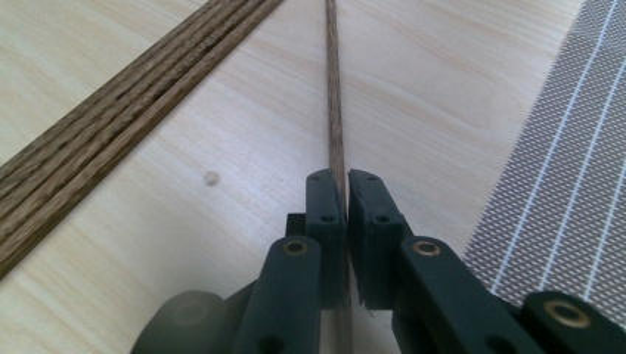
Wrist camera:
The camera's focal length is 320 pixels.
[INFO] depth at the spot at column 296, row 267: 0.063 m.
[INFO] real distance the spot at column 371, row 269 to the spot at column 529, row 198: 0.081 m.
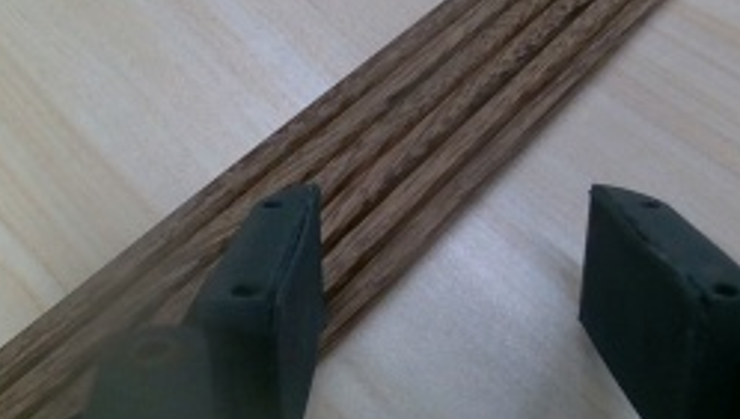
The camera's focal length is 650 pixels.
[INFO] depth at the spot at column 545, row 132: 0.127 m.
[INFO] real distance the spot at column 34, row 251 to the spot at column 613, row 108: 0.118 m.
